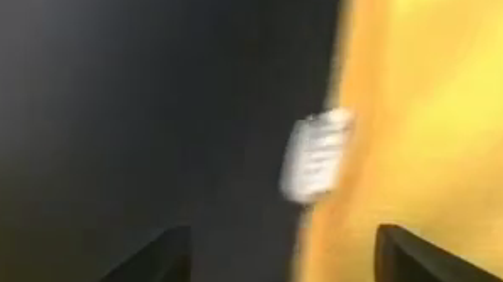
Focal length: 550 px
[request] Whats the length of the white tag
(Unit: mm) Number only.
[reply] 24
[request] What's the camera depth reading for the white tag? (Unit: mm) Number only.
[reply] 137
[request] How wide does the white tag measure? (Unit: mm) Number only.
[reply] 14
